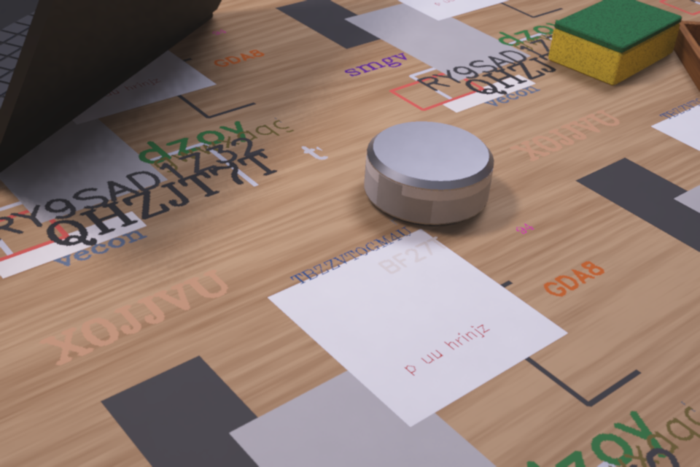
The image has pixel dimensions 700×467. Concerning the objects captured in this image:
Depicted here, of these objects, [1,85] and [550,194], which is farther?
[1,85]

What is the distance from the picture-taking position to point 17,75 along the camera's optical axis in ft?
1.85

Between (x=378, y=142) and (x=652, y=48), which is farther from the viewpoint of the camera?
(x=652, y=48)

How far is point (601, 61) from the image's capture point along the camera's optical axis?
79.4 cm

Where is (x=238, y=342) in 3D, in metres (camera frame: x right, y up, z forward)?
(-0.061, -0.059, 0.512)

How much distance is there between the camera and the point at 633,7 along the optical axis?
84.8cm

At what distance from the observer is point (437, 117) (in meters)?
0.73

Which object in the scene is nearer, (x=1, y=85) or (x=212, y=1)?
(x=1, y=85)

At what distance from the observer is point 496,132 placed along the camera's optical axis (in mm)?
720

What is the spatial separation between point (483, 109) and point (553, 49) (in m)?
0.12

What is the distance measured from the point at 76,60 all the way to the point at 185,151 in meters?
0.10

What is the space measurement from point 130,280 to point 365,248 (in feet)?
0.48

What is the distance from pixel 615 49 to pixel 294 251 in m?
0.36

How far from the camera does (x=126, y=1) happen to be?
2.072 feet

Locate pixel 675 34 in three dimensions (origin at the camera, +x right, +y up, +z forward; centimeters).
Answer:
(29.2, 17.8, 84.3)

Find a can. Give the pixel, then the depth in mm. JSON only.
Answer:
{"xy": [428, 173], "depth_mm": 599}

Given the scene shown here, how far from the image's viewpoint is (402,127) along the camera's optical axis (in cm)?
64.6

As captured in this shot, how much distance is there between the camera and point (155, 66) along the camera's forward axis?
780 mm
